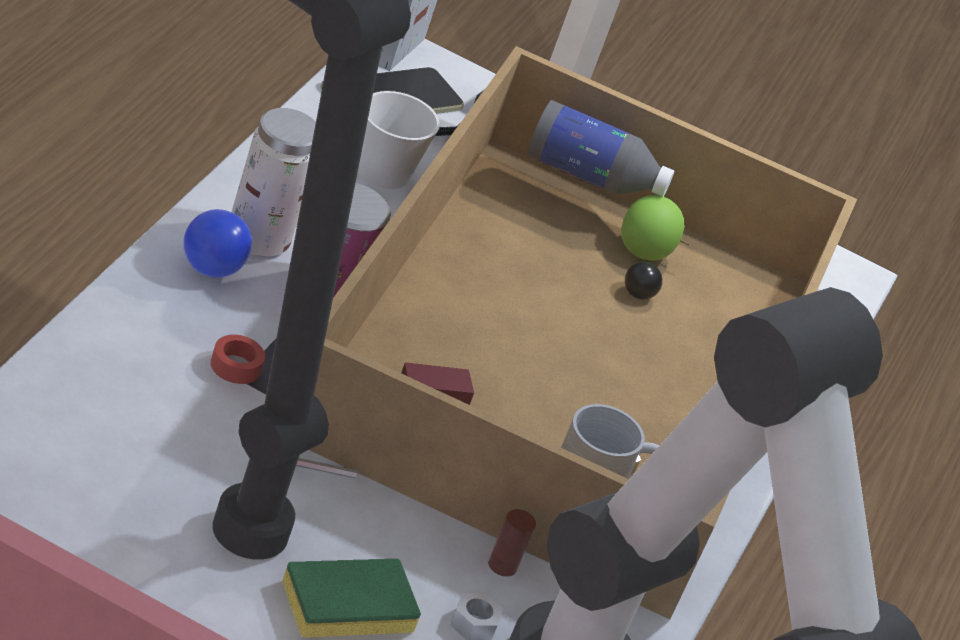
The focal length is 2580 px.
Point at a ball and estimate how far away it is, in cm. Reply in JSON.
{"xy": [217, 243], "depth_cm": 248.0}
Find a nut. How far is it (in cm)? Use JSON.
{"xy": [479, 609], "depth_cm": 226.5}
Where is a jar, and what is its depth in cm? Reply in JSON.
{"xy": [275, 179], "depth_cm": 250.5}
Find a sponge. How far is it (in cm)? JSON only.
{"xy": [350, 597], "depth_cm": 220.8}
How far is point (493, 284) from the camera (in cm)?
263.9
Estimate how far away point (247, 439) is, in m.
2.180
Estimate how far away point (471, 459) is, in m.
2.313
